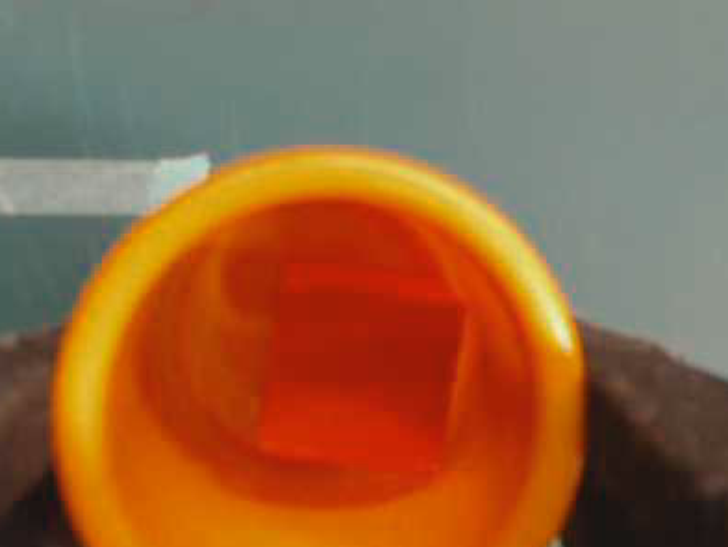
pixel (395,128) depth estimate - 255 mm.
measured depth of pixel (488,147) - 255 mm.
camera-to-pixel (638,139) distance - 257 mm.
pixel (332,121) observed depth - 254 mm.
